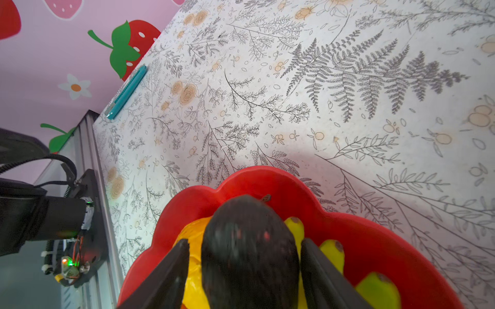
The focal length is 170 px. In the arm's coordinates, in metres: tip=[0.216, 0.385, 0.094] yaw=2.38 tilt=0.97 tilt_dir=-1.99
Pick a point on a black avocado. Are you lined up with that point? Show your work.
Black avocado: at (249, 249)
Spot straight below the gripper: (245, 250)
Offset right in the image ~ 0.009 m
Offset up in the image ~ 0.000 m
Image right, in the arm's axes = (cos(yaw), sin(yaw)) = (cos(2.38), sin(2.38)) = (-0.724, 0.690)
Image up, in the arm's axes = (-sin(yaw), cos(yaw)) = (-0.690, -0.724)
Move = offset right * image right + offset up * image up = 0.009 * (-0.724, 0.690) + 0.000 * (-0.690, -0.724) = (-0.007, 0.006) m
New position = tip + move = (0.216, 0.385) + (-0.007, 0.006) = (0.209, 0.391) m
Length of the move = sqrt((-0.007)**2 + 0.006**2) = 0.009 m
Lined up (within 0.02 m)? 0.009 < 0.02, so yes
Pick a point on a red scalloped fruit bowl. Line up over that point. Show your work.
Red scalloped fruit bowl: at (375, 241)
Spot straight below the gripper: (245, 250)
Offset right in the image ~ 0.065 m
Offset up in the image ~ 0.004 m
Image right, in the arm's axes = (cos(yaw), sin(yaw)) = (cos(2.38), sin(2.38)) = (-0.724, 0.690)
Image up, in the arm's axes = (-sin(yaw), cos(yaw)) = (-0.690, -0.724)
Move = offset right * image right + offset up * image up = 0.065 * (-0.724, 0.690) + 0.004 * (-0.690, -0.724) = (-0.050, 0.042) m
New position = tip + move = (0.216, 0.385) + (-0.050, 0.042) = (0.166, 0.427) m
Length of the move = sqrt((-0.050)**2 + 0.042**2) = 0.065 m
Lined up before moving (within 0.02 m)? 0.065 >= 0.02, so no
